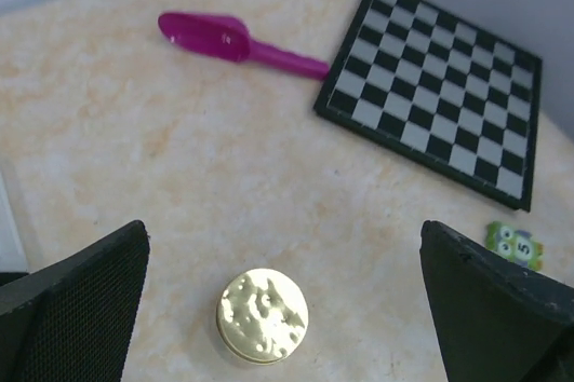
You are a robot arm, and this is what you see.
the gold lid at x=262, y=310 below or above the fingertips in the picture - Below.
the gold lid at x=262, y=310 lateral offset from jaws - 2 centimetres left.
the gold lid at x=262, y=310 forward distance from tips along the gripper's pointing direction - 9 centimetres.
